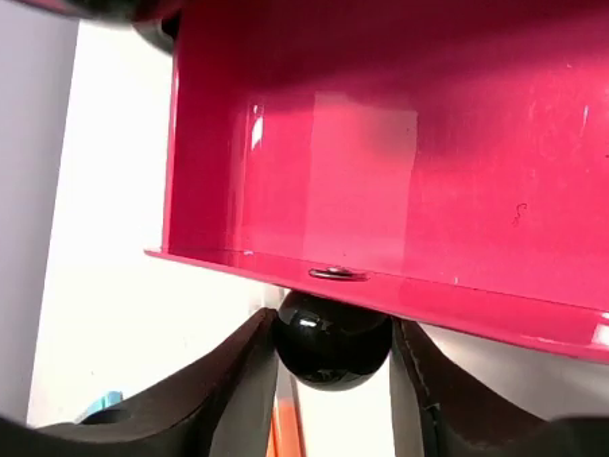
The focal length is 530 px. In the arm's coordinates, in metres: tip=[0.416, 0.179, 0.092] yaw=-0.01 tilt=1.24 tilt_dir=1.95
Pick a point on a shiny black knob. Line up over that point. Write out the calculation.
Shiny black knob: at (332, 343)
Spot straight below the gripper: (493, 333)
Gap right in the image ~ 0.016 m (measured in the arm's xy plane; from this camera angle, the point appears left of the landing spot)
Gap up in the image ~ -0.007 m
Image right, in the arm's axes = (cos(yaw), sin(yaw)) = (cos(-0.01), sin(-0.01)) = (1.000, -0.010)
Image up, in the arm's axes = (-sin(yaw), cos(yaw)) = (0.010, 1.000)
Move = gap right * image right + gap up * image up = 0.016 * (1.000, -0.010) + (-0.007) * (0.010, 1.000) = (0.016, -0.007) m
Goal = tip + move = (0.416, 0.179) + (0.016, -0.007) = (0.432, 0.172) m
Distance to move = sqrt(0.016**2 + (-0.007)**2) = 0.017 m
Lined up before the move (within 0.02 m)? 0.017 < 0.02, so yes
